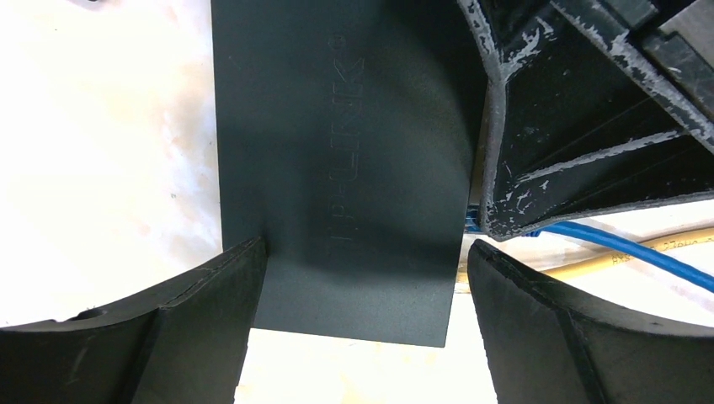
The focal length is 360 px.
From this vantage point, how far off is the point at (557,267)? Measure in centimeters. 17.0
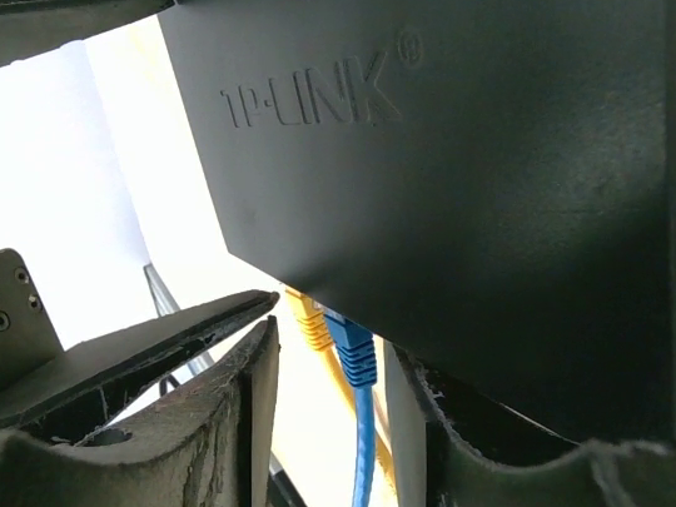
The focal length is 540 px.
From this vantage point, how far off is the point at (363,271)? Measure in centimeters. 10.7
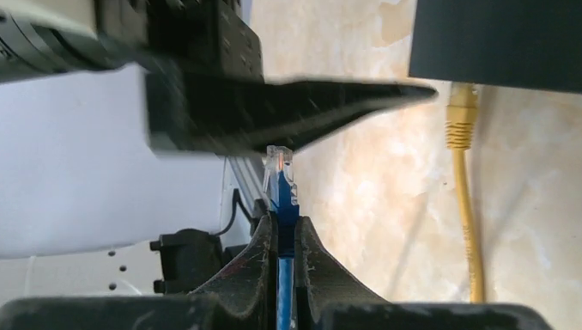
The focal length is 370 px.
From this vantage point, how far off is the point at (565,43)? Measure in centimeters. 12.4
